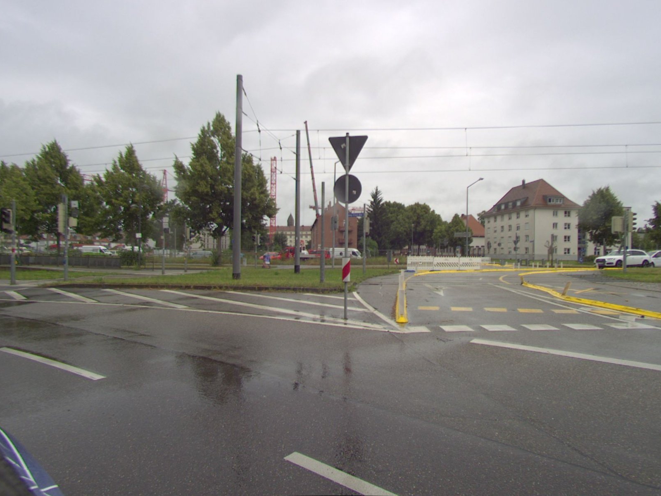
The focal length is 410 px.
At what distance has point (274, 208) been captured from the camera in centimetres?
4472

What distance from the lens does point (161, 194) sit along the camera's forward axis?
147 feet

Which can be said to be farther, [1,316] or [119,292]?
[119,292]

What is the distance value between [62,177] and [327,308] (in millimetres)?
50859

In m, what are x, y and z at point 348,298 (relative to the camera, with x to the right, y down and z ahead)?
(0.52, 1.36, 11.47)

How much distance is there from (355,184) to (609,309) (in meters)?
6.22

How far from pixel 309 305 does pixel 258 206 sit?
3104 centimetres

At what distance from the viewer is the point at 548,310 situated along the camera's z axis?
867 cm

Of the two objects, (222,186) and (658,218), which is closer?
(222,186)

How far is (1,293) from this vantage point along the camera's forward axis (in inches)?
558

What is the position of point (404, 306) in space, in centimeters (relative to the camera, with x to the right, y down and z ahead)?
(167, 128, 920)

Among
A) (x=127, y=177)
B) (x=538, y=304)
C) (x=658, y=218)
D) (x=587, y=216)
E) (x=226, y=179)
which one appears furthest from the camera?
(x=587, y=216)

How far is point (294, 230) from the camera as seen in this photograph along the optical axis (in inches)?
1009

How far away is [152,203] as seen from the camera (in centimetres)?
4432

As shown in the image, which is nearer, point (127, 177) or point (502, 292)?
point (502, 292)

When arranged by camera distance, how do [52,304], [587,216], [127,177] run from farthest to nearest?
[587,216], [127,177], [52,304]

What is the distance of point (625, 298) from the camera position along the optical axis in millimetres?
10450

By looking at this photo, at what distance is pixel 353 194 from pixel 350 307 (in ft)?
9.08

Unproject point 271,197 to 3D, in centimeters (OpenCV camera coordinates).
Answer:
(-594, -496, 4193)

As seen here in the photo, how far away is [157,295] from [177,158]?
30.6m

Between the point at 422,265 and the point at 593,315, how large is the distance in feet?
69.1

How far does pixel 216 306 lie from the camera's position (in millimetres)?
10200

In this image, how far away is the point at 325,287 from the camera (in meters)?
13.2
